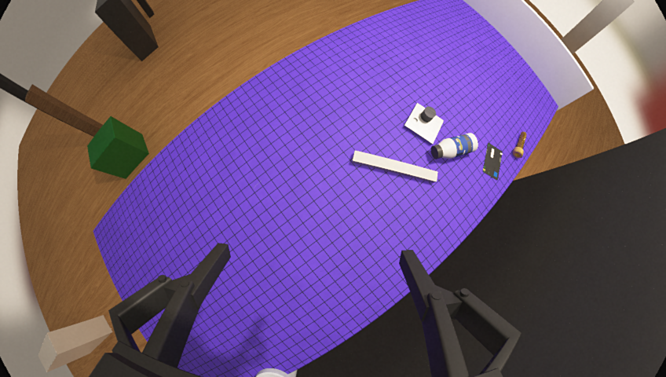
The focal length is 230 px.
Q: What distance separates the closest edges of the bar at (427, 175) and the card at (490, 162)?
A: 0.140 meters.
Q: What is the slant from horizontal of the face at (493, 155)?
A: 0 degrees.
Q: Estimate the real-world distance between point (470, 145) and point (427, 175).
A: 0.124 meters.
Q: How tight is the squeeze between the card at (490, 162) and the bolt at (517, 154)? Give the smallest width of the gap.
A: 0.037 meters.
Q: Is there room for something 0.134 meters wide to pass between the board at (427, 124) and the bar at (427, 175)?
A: No.
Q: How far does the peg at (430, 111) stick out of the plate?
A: 0.025 meters.
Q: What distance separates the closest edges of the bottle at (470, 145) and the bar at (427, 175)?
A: 0.026 meters.
